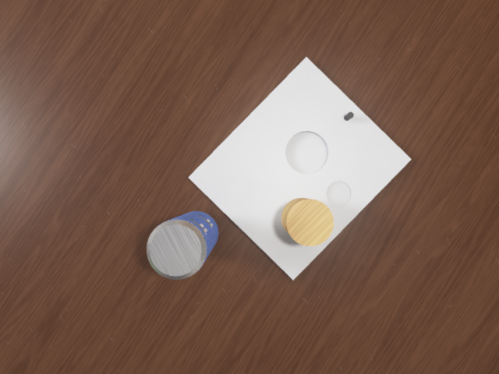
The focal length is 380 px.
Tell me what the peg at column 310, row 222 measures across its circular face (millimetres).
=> 49mm
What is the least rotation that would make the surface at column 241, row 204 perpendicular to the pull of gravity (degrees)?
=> 0 degrees
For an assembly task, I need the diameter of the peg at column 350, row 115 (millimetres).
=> 8mm
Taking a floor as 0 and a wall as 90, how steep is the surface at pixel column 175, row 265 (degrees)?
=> 0 degrees
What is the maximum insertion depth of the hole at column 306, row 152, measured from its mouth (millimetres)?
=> 10mm
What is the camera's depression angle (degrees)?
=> 90 degrees
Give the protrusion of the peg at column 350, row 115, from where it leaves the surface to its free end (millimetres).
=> 17mm
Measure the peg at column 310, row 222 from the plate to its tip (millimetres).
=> 64mm
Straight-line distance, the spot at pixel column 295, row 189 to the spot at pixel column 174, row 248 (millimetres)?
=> 179mm
